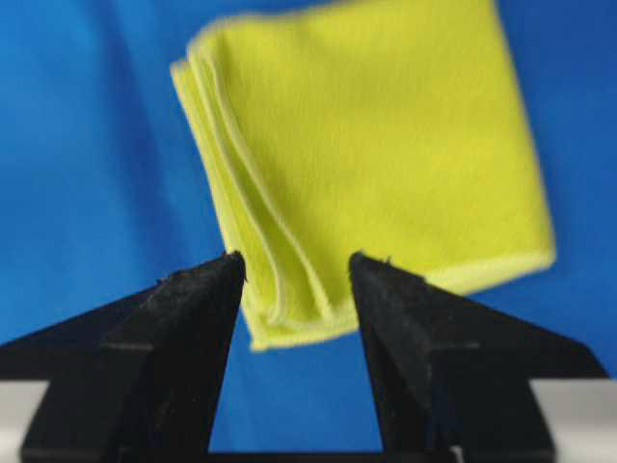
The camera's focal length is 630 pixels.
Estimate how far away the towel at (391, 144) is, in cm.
29.7
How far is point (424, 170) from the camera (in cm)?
29.1
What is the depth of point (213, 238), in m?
0.310
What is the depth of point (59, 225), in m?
0.313
